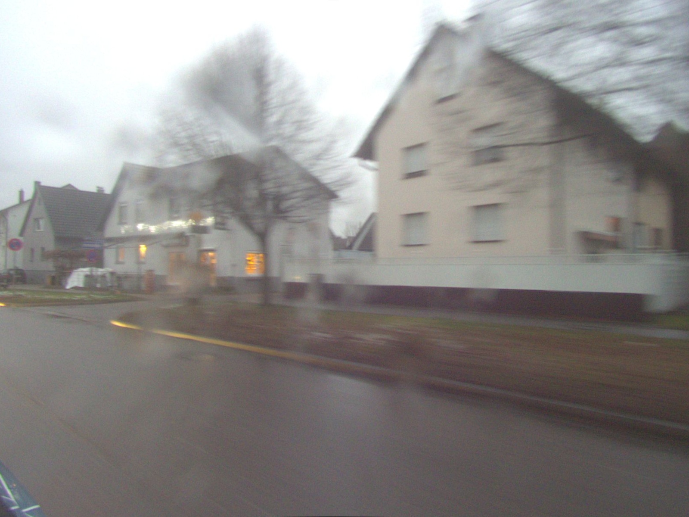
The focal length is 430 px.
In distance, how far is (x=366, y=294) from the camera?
16384 mm

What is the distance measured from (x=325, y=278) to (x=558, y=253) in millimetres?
8661

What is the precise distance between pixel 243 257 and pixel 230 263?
2.73 ft

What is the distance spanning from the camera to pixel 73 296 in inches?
706

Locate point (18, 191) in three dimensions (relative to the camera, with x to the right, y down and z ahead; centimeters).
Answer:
(-4179, -833, 5426)

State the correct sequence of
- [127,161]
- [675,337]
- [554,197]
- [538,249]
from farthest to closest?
1. [127,161]
2. [554,197]
3. [538,249]
4. [675,337]

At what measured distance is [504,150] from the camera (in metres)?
15.0

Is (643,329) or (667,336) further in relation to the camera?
(643,329)

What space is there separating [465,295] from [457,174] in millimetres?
4875

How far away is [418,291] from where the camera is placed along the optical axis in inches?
592

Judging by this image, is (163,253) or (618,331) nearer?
(618,331)

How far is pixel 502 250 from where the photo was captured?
15.0m

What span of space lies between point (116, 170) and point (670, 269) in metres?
32.4

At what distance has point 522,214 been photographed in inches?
571

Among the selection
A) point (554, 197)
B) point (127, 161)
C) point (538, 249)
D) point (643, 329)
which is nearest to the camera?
point (643, 329)

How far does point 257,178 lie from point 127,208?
22.7 metres

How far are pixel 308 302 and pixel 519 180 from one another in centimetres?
821

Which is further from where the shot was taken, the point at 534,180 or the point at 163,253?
the point at 163,253

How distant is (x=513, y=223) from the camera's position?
14.7 meters

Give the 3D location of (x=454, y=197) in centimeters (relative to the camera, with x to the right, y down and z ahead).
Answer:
(420, -225, 1641)

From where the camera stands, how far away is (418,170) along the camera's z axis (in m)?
17.7

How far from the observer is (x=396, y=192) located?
60.7 ft

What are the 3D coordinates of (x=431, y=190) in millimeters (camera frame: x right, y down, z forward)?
(3483, -2625, 17203)
